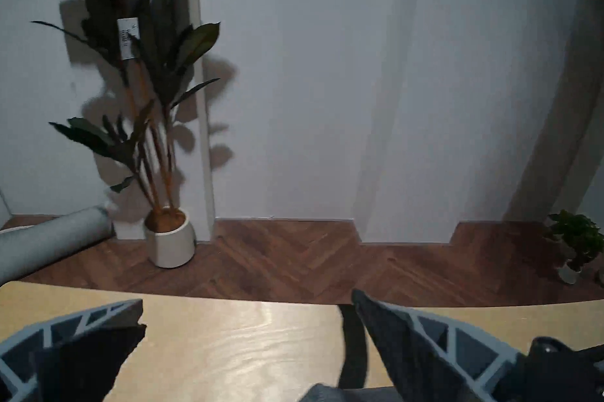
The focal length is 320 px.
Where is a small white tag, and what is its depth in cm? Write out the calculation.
Pixel: (127, 26)
Edge pixels: (127, 18), (131, 58)
Span in pixels = sqrt((131 - 127)**2 + (58 - 18)**2) = 40 px
Actual span ~ 12.4 cm
Depth = focal length * actual span / span in pixels = 320 * 12.4 / 40 = 99.2 cm
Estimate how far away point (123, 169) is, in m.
1.432
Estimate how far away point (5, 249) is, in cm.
133.1
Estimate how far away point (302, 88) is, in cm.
137.9
